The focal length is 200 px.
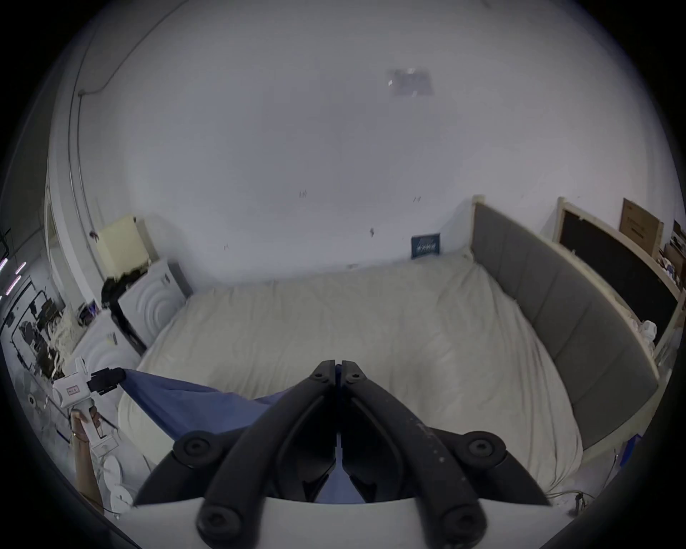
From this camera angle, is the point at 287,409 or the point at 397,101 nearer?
the point at 287,409

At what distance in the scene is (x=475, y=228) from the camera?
0.92 m

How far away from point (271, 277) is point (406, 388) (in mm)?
1117

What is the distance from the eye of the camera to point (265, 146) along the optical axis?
2.959 ft

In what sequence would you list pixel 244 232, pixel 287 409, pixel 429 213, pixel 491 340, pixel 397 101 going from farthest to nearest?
pixel 244 232, pixel 429 213, pixel 397 101, pixel 491 340, pixel 287 409

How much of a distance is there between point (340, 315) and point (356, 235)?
1.666ft

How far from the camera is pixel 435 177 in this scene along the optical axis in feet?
3.05

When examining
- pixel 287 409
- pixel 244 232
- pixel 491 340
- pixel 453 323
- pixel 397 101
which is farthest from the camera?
pixel 244 232

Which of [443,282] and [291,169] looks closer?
[443,282]

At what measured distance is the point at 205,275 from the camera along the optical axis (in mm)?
1392

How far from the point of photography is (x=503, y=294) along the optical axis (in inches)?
25.80

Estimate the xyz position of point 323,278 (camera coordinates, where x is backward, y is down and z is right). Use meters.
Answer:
(-1.153, 0.019, -0.113)

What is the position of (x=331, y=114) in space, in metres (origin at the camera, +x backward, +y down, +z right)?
(-0.805, -0.804, -0.062)

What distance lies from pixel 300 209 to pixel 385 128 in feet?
2.08

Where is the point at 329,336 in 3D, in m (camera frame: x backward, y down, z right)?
(-0.755, 0.234, -0.054)

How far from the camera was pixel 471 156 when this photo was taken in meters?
0.83

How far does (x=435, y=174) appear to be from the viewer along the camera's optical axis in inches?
36.33

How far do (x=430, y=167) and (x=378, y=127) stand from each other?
1.119 feet

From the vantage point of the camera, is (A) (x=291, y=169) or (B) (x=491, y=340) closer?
(B) (x=491, y=340)

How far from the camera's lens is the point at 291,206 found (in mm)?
1081

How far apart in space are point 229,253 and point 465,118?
168.3 cm

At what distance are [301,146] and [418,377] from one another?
1.13 metres

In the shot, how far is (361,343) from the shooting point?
2.279ft
